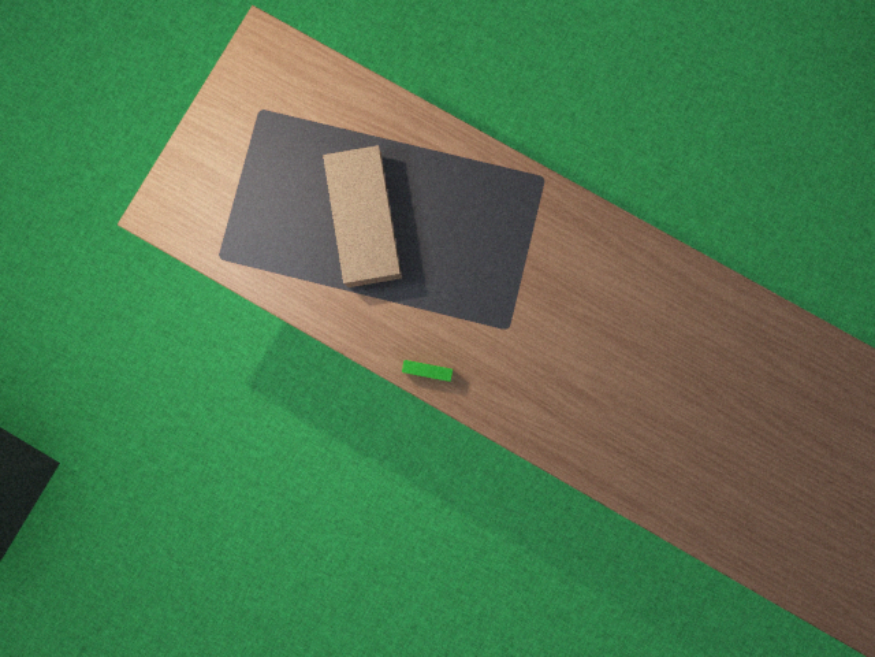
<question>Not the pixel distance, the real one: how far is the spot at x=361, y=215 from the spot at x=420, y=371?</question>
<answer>Around 32 centimeters</answer>
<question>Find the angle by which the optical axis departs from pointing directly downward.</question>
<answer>Around 4 deg</answer>
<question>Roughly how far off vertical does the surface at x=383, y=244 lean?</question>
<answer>Around 90 deg</answer>
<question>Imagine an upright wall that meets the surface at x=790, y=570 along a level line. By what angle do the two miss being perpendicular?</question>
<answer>Around 0 deg</answer>
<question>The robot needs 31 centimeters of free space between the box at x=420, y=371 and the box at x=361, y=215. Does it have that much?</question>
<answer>No</answer>
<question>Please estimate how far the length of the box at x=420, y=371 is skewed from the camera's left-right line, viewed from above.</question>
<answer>Around 11 deg</answer>
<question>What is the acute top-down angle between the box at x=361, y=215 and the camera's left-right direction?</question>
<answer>Around 80 deg</answer>
